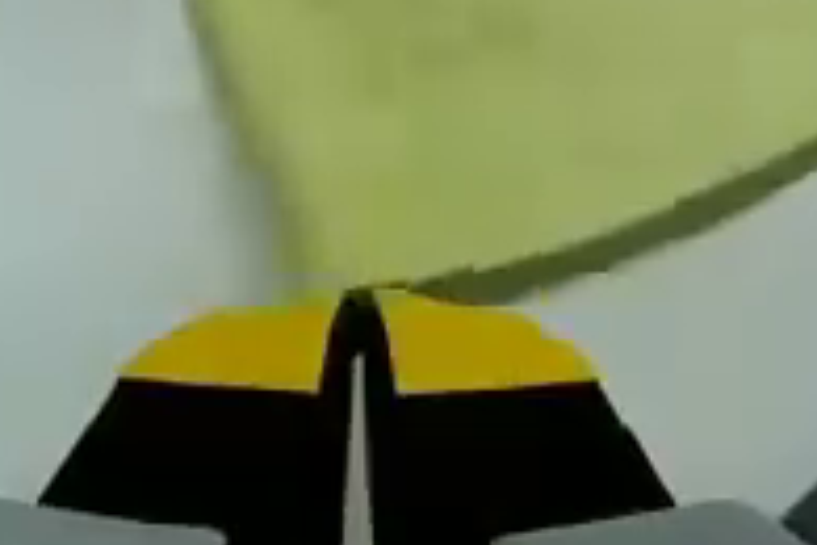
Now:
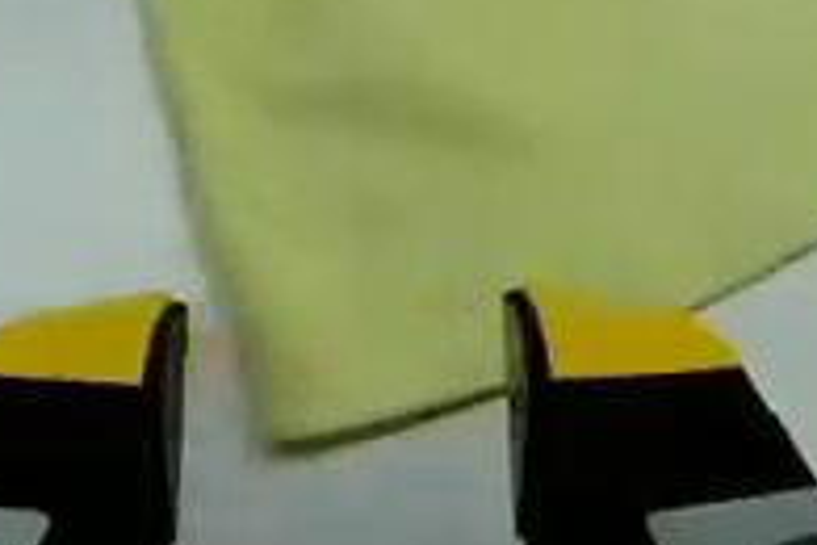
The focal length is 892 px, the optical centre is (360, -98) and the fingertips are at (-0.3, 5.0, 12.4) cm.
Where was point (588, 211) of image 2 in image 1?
[586, 136]
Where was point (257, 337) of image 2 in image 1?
[299, 257]
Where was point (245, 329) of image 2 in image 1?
[288, 250]
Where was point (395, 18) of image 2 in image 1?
out of view
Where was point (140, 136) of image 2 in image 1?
[176, 97]
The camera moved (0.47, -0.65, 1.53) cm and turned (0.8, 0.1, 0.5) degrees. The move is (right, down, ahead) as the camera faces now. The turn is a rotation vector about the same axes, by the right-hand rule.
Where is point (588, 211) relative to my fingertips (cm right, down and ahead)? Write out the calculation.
In image 1: (586, 136)
Lens distortion: too large to triangulate
Depth by eye ≈ 16.2 cm
Right of the camera ≈ 4.4 cm
Down from the camera ≈ 6.0 cm
Offset = (right, down, depth) - fingertips = (4.4, 6.0, 16.2) - (-0.3, 5.0, 12.4) = (4.7, 1.0, 3.8) cm
If I closed now, would that point be between the fingertips? no
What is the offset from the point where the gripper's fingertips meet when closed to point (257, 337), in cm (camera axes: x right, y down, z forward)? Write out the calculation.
In image 1: (299, 257)
Lens distortion: too large to triangulate
Depth by eye ≈ 13.4 cm
Right of the camera ≈ -1.7 cm
Down from the camera ≈ 7.2 cm
Offset = (right, down, depth) - fingertips = (-1.7, 7.2, 13.4) - (-0.3, 5.0, 12.4) = (-1.4, 2.2, 1.0) cm
If I closed now, would that point be between the fingertips? no
